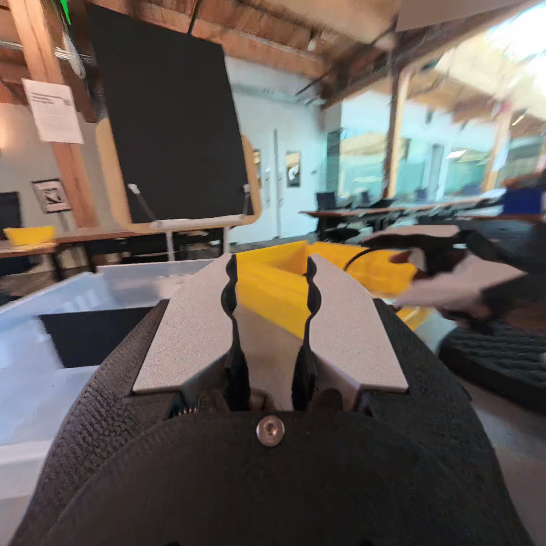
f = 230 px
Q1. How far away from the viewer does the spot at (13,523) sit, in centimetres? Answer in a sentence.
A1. The camera is separated from the spot at (13,523) by 14.8 centimetres.

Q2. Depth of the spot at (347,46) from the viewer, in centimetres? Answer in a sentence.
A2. The estimated depth of the spot at (347,46) from the camera is 406.3 centimetres.

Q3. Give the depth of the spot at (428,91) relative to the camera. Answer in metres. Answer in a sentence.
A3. The estimated depth of the spot at (428,91) from the camera is 4.878 metres.

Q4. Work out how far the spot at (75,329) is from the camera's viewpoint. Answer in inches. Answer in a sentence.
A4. From where the picture was taken, the spot at (75,329) is about 10.5 inches away.

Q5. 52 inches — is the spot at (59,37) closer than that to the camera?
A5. no

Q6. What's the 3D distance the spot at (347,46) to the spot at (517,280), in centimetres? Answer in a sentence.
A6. A string stretched from the spot at (347,46) to the spot at (517,280) would measure 572.2 centimetres.

